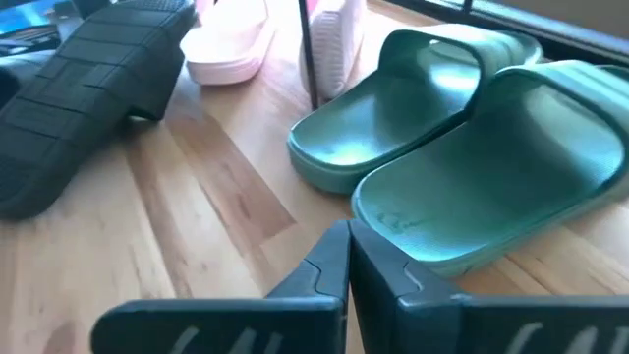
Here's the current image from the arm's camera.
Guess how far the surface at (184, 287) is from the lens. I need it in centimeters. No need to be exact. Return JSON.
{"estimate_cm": 20}
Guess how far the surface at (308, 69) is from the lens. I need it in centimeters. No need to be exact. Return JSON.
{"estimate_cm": 26}
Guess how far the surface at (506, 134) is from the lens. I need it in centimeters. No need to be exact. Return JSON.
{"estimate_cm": 23}
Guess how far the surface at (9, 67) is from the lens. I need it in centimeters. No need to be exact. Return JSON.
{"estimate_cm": 30}
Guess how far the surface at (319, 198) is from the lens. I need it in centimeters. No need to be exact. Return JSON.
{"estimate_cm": 24}
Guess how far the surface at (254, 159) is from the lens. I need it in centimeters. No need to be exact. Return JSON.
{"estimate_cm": 27}
